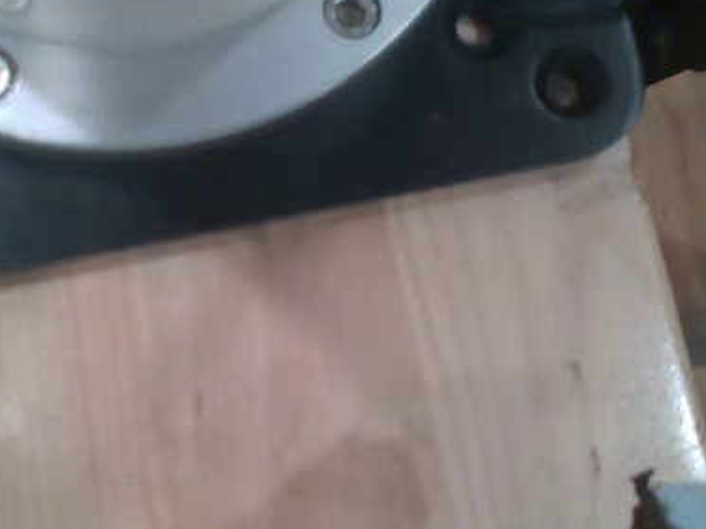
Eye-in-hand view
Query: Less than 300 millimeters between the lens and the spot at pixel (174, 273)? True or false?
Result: True.
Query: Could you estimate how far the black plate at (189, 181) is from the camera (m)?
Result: 0.177 meters.
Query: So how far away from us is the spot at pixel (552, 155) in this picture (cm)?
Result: 18.4 centimeters.
